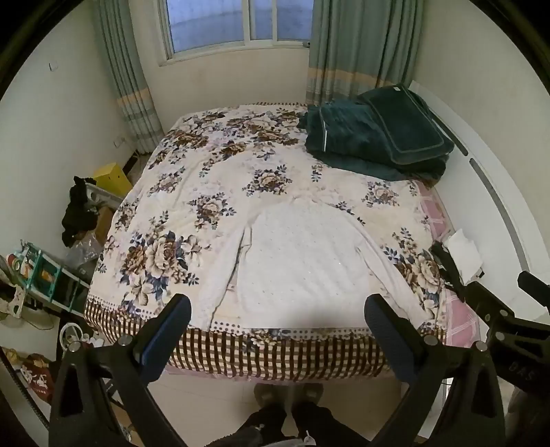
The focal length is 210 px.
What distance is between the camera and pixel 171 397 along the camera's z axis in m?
0.82

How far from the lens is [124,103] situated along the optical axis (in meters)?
1.34

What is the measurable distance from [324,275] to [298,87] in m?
1.59

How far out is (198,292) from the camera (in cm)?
69.7

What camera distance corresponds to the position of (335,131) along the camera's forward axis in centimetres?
98.5

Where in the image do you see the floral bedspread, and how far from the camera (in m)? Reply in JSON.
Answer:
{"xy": [213, 165], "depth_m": 1.051}

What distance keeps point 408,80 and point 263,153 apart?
4.635ft

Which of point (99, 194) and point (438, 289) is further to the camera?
point (99, 194)

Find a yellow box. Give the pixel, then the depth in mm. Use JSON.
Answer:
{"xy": [110, 177], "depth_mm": 1299}

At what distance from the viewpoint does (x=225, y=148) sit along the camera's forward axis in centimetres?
112.3

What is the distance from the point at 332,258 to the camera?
30.83 inches

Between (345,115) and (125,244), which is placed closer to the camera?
(125,244)

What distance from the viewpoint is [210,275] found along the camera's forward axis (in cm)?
73.4

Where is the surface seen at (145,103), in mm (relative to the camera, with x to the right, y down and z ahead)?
(-1245, -1225, 1408)

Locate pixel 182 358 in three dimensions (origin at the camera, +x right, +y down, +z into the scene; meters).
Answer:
(-0.323, 0.421, 0.575)

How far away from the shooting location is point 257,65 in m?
1.34

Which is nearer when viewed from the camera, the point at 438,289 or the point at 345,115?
the point at 438,289

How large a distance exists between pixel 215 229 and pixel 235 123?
2.733 feet

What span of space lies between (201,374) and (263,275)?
0.44 meters
